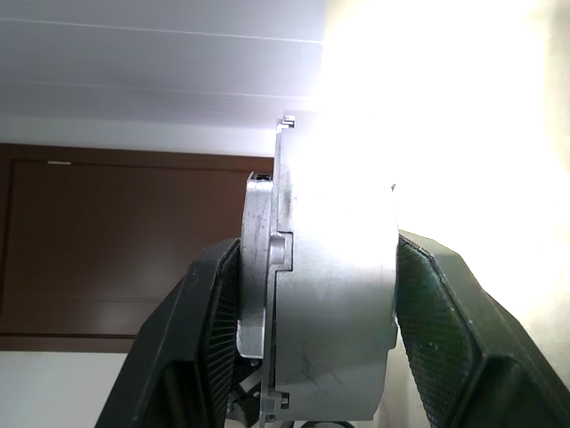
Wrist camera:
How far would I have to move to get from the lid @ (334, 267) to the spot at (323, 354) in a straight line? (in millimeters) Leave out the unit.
22
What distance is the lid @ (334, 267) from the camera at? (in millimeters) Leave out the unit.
81
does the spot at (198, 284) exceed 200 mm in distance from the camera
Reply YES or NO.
NO.
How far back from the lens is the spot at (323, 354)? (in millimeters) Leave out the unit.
85
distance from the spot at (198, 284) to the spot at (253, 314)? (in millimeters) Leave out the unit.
22
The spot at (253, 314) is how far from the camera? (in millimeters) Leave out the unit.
90
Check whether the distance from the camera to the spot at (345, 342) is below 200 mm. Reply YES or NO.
YES.
